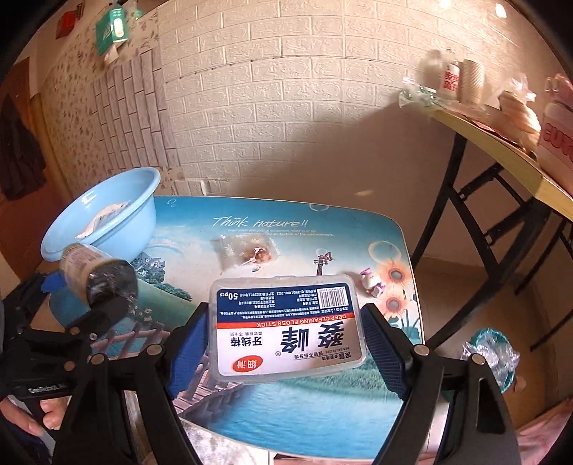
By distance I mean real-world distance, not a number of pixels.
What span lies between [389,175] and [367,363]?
0.688 meters

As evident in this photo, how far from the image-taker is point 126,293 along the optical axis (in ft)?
0.394

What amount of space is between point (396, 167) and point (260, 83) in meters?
0.543

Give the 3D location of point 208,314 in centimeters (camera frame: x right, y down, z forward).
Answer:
(-3.8, 3.4, 9.9)

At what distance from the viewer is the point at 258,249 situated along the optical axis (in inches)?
11.60

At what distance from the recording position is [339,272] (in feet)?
0.858

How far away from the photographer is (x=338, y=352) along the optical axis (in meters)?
0.096

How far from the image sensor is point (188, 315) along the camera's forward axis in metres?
0.217

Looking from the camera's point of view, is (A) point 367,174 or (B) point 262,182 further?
(B) point 262,182

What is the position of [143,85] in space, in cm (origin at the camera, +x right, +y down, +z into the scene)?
(-61.7, -69.0, 59.4)

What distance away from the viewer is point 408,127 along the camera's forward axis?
0.551 meters

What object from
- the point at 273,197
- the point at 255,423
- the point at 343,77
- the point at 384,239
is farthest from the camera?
the point at 273,197

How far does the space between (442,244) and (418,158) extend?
0.432 m

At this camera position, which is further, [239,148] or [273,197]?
[273,197]

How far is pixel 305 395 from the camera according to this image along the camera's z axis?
6.13 inches

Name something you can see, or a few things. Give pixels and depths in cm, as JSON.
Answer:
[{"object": "table", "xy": [304, 411], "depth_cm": 14.4}]

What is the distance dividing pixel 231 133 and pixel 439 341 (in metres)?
0.962

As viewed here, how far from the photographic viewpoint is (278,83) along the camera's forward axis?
560 mm
